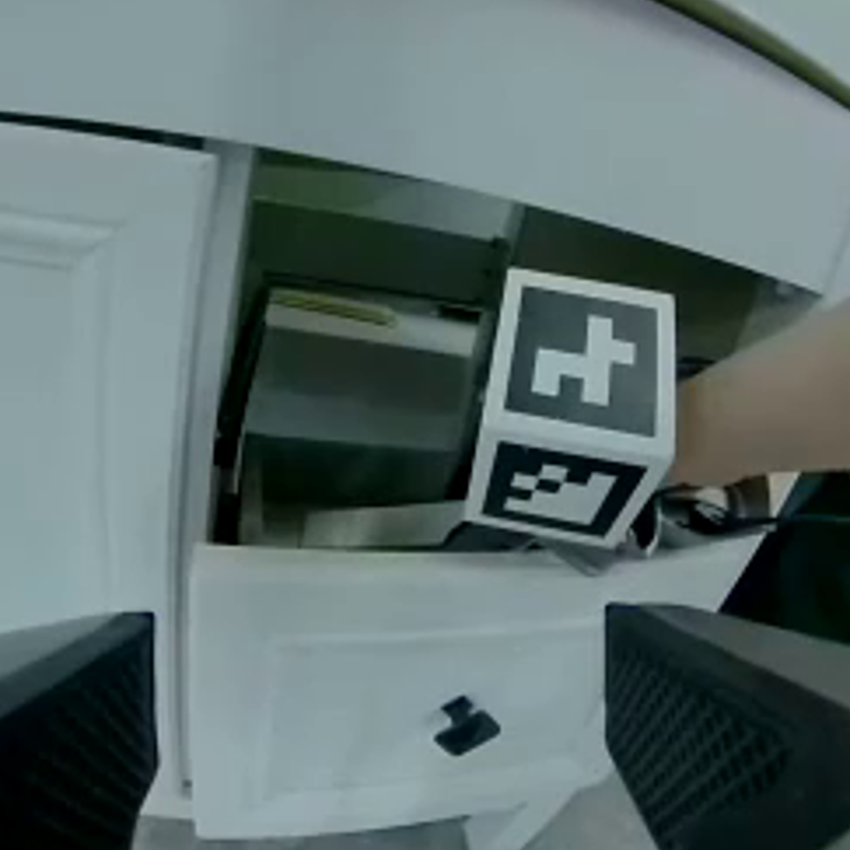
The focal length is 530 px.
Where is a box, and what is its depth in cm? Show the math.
Location: (575, 425)
Edges: (488, 395), (674, 428)
Size in pixels = √((674 − 488)² + (428 − 395)²) = 189 px
Physical size ≈ 6.0 cm
Depth = focal length × physical size ÷ size in pixels = 530 × 6.0 ÷ 189 = 16.8 cm
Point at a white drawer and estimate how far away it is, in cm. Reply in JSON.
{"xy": [327, 662], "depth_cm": 20.5}
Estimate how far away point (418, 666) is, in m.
0.22
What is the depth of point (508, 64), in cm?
16.8
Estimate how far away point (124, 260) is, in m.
0.17
